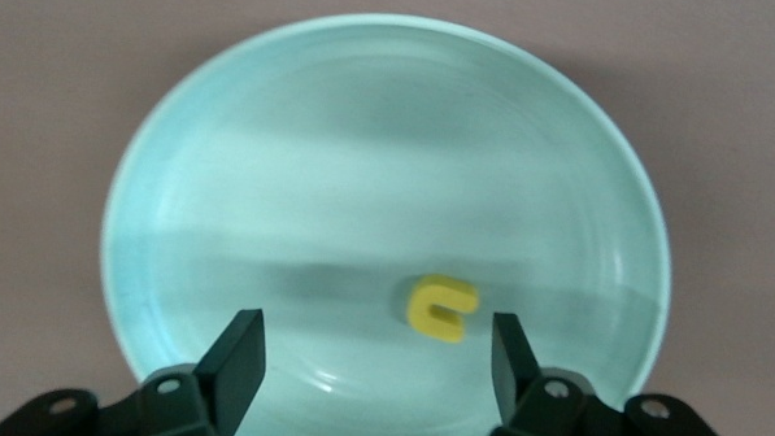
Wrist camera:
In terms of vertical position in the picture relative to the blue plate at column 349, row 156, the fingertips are further down.
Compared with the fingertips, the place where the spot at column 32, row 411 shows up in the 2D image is lower.
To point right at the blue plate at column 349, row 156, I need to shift 1.3 cm left and 5.5 cm up.
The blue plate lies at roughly 18.6 cm from the camera.
